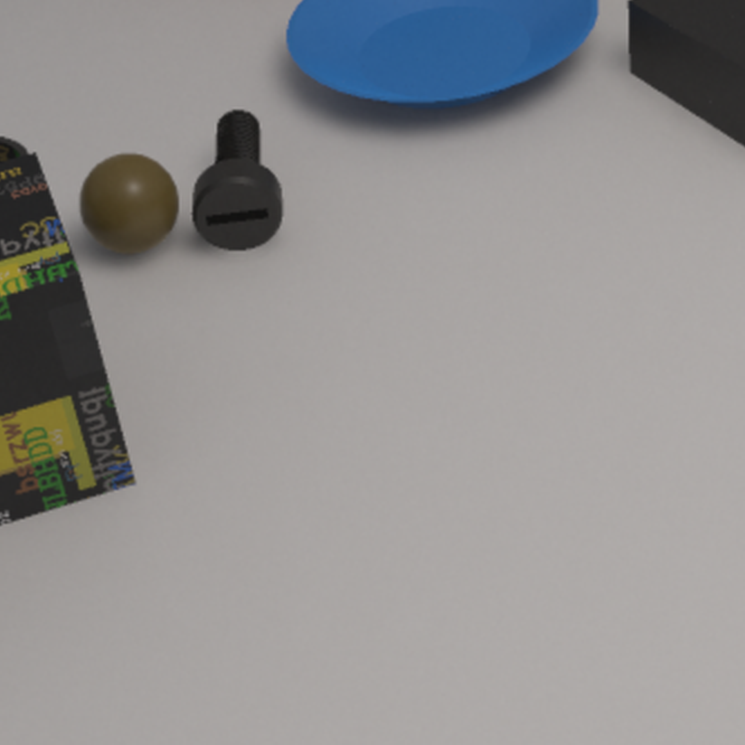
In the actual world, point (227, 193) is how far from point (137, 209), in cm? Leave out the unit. 3.8
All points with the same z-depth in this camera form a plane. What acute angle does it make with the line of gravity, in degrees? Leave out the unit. 41
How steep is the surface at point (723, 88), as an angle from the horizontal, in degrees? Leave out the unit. 90
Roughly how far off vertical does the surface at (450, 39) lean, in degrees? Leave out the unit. 90
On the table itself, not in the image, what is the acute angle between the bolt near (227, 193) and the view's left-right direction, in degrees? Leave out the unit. 87
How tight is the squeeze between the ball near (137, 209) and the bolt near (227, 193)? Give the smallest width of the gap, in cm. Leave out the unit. 0.6
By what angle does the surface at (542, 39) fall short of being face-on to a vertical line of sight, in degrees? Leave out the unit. 30
